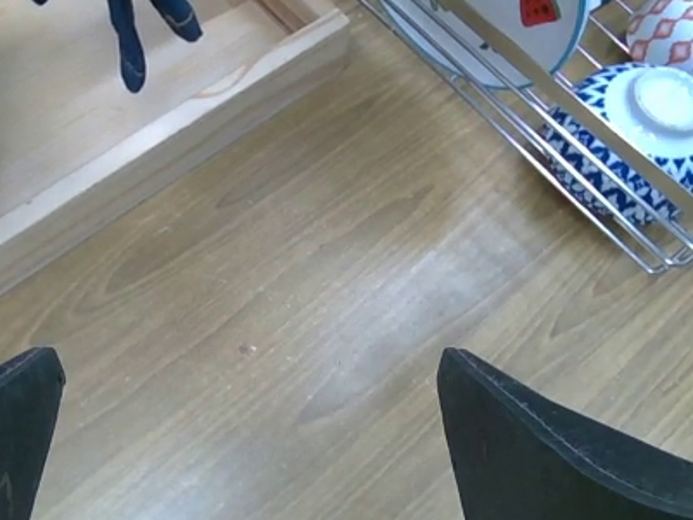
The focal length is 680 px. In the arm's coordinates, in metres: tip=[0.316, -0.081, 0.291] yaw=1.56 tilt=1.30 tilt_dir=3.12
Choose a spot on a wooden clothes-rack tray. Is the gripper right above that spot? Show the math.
Wooden clothes-rack tray: at (50, 151)
Going straight down, the gripper lands at: (254, 502)
Offset right in the image ≈ -0.146 m
Offset up in the image ≈ 0.235 m
Image right, in the arm's axes = (cos(yaw), sin(yaw)) = (cos(1.56), sin(1.56)) = (0.011, 1.000)
Image up, in the arm's axes = (-sin(yaw), cos(yaw)) = (-1.000, 0.011)
Move = offset right × image right + offset up × image up = -0.146 × (0.011, 1.000) + 0.235 × (-1.000, 0.011) = (-0.237, -0.143) m
Goal = tip + move = (0.316, -0.081) + (-0.237, -0.143) = (0.079, -0.224) m
Length of the move = √((-0.237)² + (-0.143)²) = 0.277 m
Lined up (within 0.02 m)? 0.277 ≥ 0.02, so no
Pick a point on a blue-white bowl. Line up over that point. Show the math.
Blue-white bowl: at (657, 106)
Going straight down, the gripper lands at: (254, 502)
Offset right in the image ≈ 0.247 m
Offset up in the image ≈ 0.221 m
Image right, in the arm's axes = (cos(yaw), sin(yaw)) = (cos(1.56), sin(1.56)) = (0.011, 1.000)
Image up, in the arm's axes = (-sin(yaw), cos(yaw)) = (-1.000, 0.011)
Move = offset right × image right + offset up × image up = 0.247 × (0.011, 1.000) + 0.221 × (-1.000, 0.011) = (-0.218, 0.249) m
Goal = tip + move = (0.316, -0.081) + (-0.218, 0.249) = (0.098, 0.168) m
Length of the move = √((-0.218)² + 0.249²) = 0.331 m
Already lined up (within 0.02 m)? 0.331 ≥ 0.02, so no
